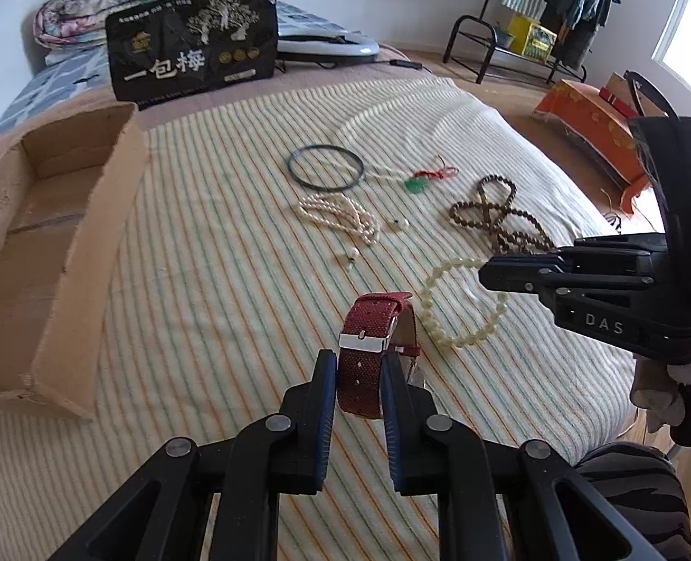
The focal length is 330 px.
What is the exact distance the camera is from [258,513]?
0.048 m

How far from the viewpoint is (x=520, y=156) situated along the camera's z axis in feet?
1.231

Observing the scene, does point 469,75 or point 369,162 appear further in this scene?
point 469,75

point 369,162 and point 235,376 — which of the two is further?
point 369,162

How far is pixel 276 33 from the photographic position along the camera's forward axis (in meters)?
0.350

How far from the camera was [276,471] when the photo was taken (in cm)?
6.4

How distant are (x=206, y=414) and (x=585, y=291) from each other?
0.683 feet

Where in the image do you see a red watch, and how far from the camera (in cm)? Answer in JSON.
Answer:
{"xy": [373, 345], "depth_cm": 12.3}

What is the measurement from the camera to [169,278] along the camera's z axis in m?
0.197

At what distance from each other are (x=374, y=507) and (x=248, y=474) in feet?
0.396

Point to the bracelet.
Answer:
(460, 304)

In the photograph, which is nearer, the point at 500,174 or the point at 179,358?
the point at 179,358

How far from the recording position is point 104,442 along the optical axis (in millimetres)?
132

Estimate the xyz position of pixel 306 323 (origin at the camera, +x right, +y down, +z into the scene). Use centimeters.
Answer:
(-2.4, 2.6, 19.7)

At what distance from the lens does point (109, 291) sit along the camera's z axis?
0.597 feet

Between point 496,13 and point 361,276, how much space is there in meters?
2.348

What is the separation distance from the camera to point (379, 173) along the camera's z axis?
291 mm

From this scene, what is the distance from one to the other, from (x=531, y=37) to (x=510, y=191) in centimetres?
210.7

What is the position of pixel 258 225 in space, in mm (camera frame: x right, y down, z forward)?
(-65, -41, 235)
